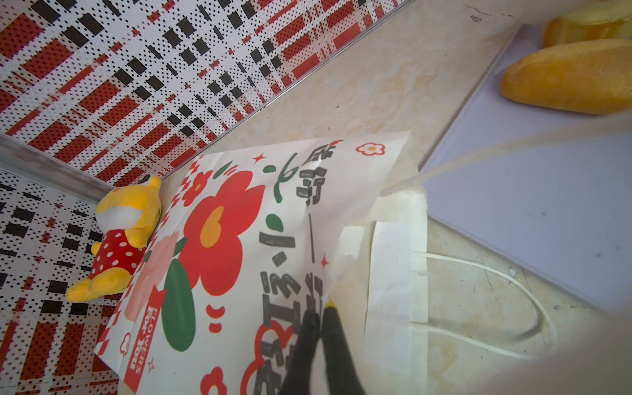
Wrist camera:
How far into the scene is the spot at pixel 476,276, counting from the camera?
[A] 37 centimeters
[B] 21 centimeters
B
How far back is the spot at pixel 329,74 relative to the spot at pixel 512,82, as seen by the camera?
[A] 14 centimeters
[B] 20 centimeters
B
How far away from the viewer does the spot at pixel 159,250 sit?
[A] 67 centimeters
[B] 32 centimeters
[C] 46 centimeters
[D] 22 centimeters
D
